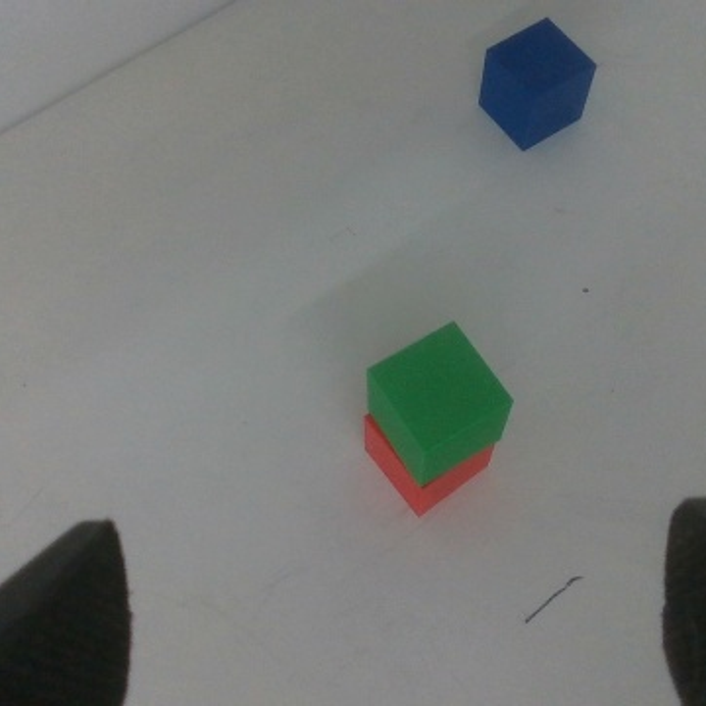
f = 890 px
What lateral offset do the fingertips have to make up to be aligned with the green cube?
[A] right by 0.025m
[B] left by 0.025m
[A] right by 0.025m
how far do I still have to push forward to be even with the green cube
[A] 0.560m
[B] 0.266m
[B] 0.266m
